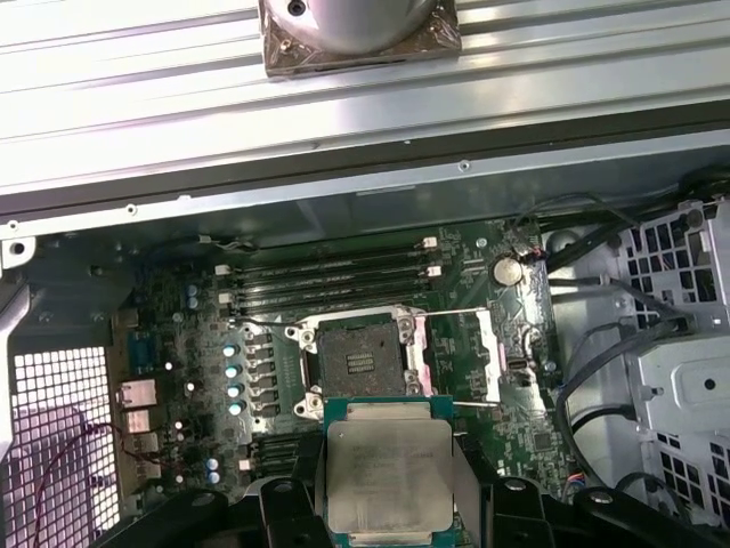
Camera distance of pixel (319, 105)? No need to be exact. 14 in
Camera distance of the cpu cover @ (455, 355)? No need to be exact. 13 in
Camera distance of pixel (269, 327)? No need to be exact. 13 in
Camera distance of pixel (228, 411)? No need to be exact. 13 in
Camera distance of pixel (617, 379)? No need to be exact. 13 in
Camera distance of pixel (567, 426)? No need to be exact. 12 in
